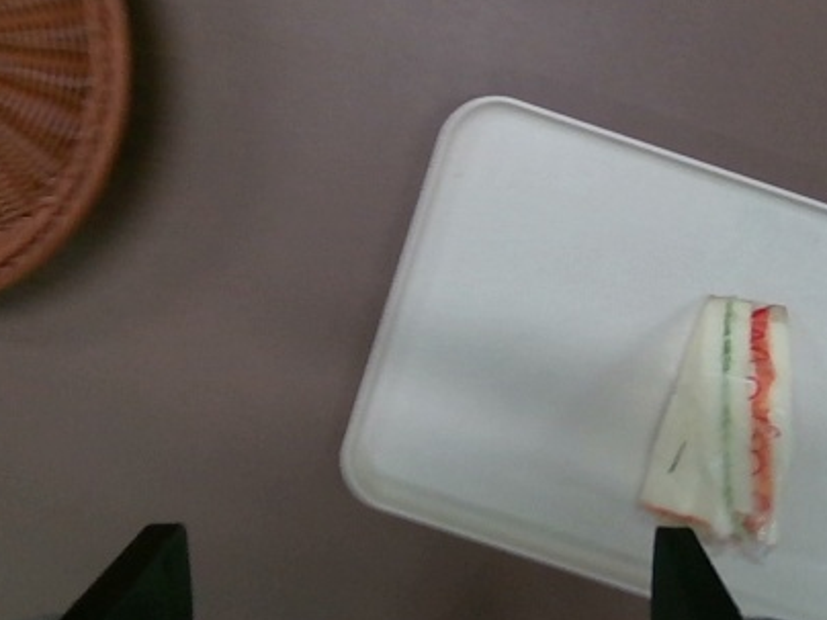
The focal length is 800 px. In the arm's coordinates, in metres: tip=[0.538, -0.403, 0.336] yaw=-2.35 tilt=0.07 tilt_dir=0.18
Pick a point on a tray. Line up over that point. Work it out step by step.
Tray: pixel (523, 230)
Going straight down, the gripper lands at: (494, 299)
Offset right in the picture: about 0.017 m
Offset up in the picture: about 0.042 m
Picture right, in the arm's axes = (cos(yaw), sin(yaw)) = (cos(-2.35), sin(-2.35)) = (-0.703, -0.711)
Picture up, in the arm's axes = (-sin(yaw), cos(yaw)) = (0.711, -0.703)
Move = offset right * picture right + offset up * picture up = 0.017 * (-0.703, -0.711) + 0.042 * (0.711, -0.703) = (0.018, -0.042) m
Target = tip + move = (0.538, -0.403) + (0.018, -0.042) = (0.556, -0.445) m
Length of the move = sqrt(0.018^2 + (-0.042)^2) = 0.046 m
Lined up already (within 0.02 m)? 0.046 >= 0.02, so no
